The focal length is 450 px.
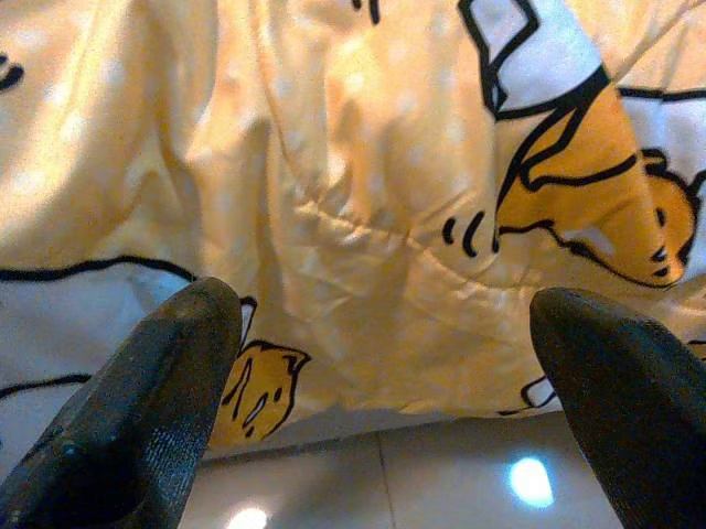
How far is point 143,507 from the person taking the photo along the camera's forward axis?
0.060 m

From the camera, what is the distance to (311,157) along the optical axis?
0.235m

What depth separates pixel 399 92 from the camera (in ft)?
0.735

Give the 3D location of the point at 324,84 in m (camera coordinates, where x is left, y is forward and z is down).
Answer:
(0.015, 0.229, -0.093)

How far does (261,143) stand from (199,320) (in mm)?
164

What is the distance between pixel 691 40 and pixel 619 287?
150 millimetres

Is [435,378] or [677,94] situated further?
[435,378]

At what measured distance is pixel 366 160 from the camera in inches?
9.33

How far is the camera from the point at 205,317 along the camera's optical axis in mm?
83

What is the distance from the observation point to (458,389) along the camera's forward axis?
14.81 inches

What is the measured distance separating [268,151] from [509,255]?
0.157 metres

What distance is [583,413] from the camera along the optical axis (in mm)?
84

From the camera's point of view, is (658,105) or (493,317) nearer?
(658,105)

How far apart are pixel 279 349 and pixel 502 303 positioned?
0.519 feet

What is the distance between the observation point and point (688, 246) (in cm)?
27.2

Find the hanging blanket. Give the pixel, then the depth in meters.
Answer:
[364,200], 0.248 meters

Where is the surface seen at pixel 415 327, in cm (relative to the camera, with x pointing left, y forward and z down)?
(-4.4, 32.0, 4.7)

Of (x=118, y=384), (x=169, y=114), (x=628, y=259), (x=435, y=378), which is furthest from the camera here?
(x=435, y=378)
